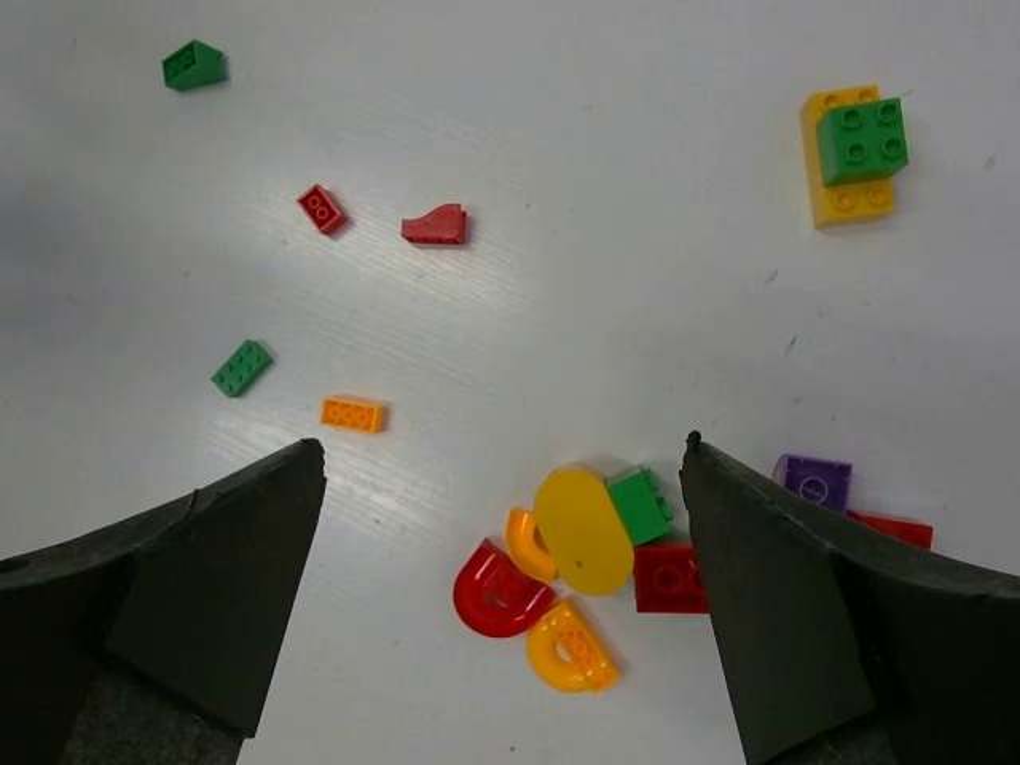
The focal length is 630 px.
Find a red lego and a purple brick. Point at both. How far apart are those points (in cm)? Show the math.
Red lego: pixel (443, 227), depth ~ 33.3 cm
Purple brick: pixel (819, 482), depth ~ 30.1 cm
Difference across the image ~ 22.7 cm
Depth difference = 33.3 - 30.1 = 3.2 cm
Straight-line distance = sqrt(difference across the image**2 + depth difference**2) = sqrt(22.7**2 + 3.2**2) = 22.9 cm
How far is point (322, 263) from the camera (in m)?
0.357
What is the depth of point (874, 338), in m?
0.318
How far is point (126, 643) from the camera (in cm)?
7.8
